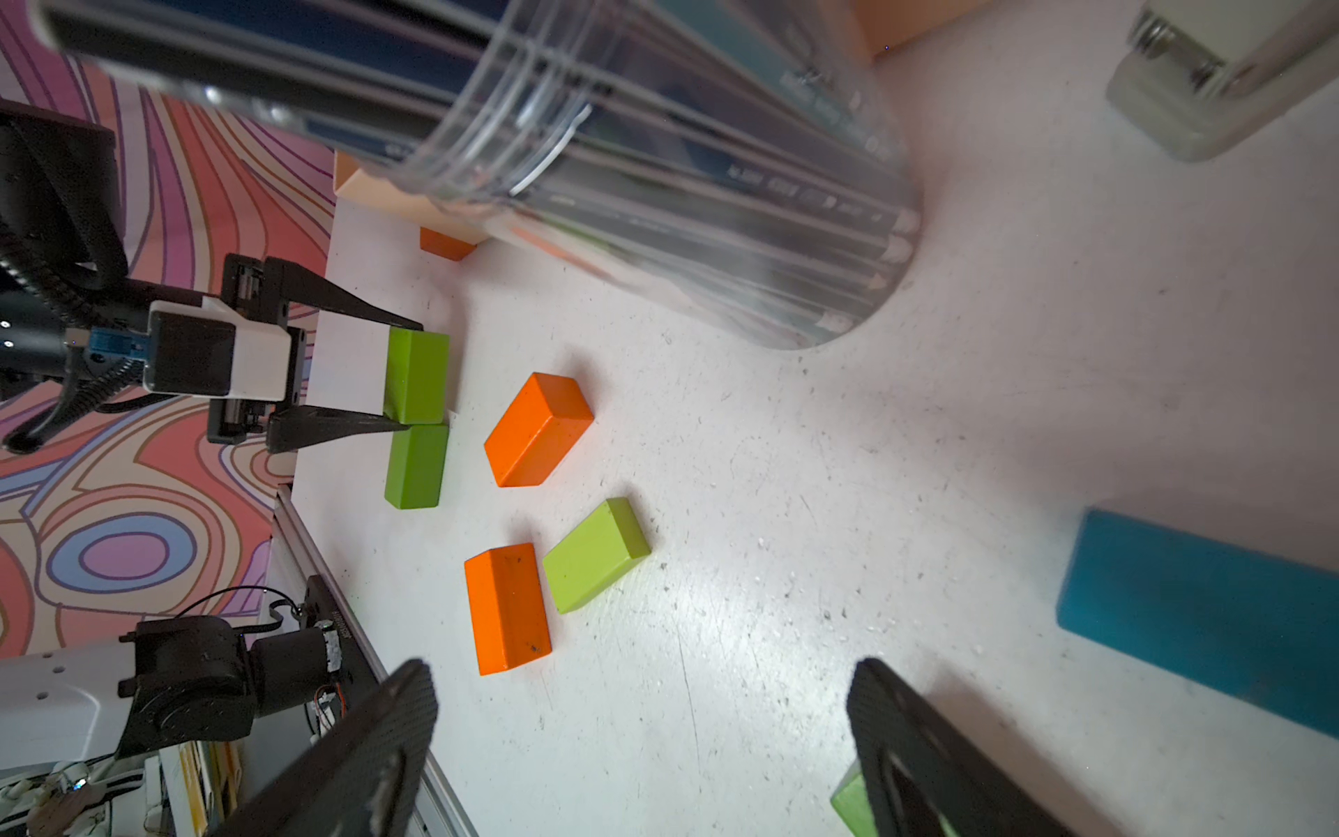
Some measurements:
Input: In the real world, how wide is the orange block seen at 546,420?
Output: 3.8 centimeters
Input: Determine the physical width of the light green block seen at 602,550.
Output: 3.3 centimeters
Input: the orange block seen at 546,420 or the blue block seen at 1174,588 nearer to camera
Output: the blue block
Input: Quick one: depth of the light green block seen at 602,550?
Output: 22.7 centimeters
